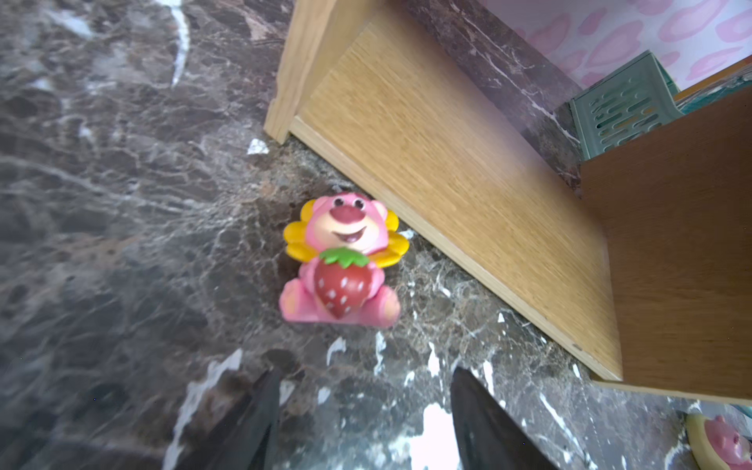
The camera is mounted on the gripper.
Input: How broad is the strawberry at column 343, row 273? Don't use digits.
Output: Two centimetres.
